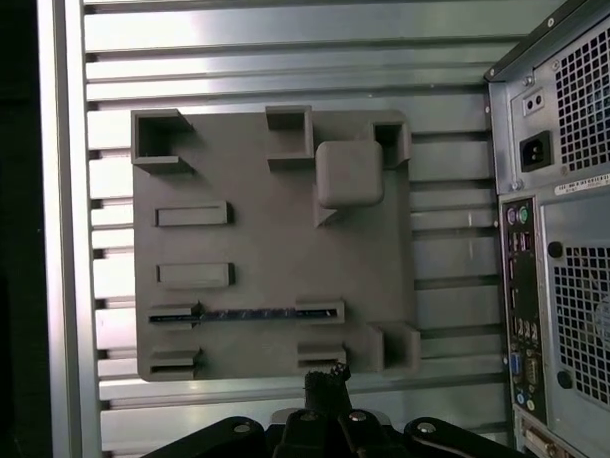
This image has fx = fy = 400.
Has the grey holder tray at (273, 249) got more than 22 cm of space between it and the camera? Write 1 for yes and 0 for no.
1
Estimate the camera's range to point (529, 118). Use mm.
291
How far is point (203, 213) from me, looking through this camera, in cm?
29.7
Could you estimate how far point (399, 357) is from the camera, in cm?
28.4
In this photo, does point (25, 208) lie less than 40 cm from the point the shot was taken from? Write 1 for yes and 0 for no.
0
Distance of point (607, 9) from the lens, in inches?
8.6
